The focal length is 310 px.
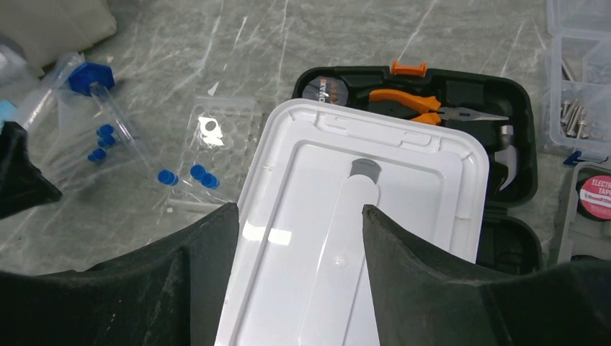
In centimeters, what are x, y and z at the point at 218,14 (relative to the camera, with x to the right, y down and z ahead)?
(-13.5, -22.8, 45.3)

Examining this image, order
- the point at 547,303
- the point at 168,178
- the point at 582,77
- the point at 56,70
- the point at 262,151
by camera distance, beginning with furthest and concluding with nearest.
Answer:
the point at 56,70 → the point at 582,77 → the point at 262,151 → the point at 168,178 → the point at 547,303

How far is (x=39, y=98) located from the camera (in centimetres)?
44.2

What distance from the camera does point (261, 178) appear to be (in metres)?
0.319

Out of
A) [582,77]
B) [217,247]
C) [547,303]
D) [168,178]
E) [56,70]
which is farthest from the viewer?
[56,70]

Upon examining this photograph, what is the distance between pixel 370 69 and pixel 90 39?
1.309 ft

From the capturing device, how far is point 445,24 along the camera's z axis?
401 mm

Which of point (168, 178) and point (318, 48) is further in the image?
point (318, 48)

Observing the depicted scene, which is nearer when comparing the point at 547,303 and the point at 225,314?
the point at 547,303

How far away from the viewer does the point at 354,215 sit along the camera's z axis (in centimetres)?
30.0

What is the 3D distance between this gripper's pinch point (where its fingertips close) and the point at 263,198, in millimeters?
170

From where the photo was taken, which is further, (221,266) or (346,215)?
(346,215)

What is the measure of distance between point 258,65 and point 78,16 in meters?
0.247

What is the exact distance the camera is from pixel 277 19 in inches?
17.20

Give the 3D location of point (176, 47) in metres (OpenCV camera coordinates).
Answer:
(-0.192, -0.176, 0.443)

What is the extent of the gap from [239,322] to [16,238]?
31.7 cm

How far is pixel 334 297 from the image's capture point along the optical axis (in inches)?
11.02

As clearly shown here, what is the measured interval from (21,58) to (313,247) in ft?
0.993

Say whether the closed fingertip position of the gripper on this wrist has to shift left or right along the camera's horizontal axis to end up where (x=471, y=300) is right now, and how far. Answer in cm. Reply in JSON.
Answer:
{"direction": "right", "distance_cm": 3.0}

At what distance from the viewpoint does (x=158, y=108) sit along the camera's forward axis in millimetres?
414

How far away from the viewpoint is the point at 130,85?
43.2cm

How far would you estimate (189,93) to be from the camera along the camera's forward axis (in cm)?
41.5

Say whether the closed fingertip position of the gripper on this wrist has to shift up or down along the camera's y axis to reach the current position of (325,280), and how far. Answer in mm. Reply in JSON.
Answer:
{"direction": "down", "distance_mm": 81}

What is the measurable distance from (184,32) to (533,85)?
1.519ft

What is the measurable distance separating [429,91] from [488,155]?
0.304 feet

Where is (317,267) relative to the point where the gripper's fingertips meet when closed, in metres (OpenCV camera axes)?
(0.012, 0.070, 0.141)

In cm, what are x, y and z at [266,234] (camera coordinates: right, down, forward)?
(-4.3, 6.1, 30.3)
